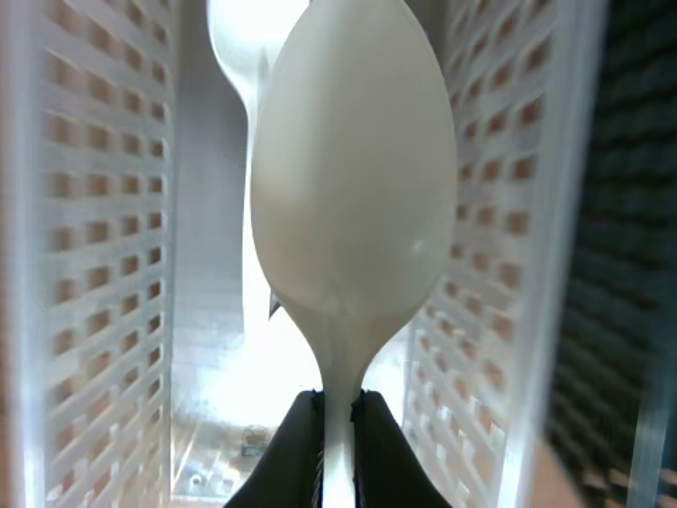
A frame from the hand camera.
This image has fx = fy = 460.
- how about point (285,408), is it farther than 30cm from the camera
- No
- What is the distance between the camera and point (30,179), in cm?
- It's roughly 10.2cm from the lens.
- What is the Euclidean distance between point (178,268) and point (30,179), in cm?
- It comes to 9.3cm.
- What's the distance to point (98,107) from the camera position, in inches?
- Roughly 5.0in from the viewpoint.
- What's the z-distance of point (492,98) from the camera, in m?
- 0.140m, roughly.
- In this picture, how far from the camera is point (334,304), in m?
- It's roughly 0.085m from the lens.
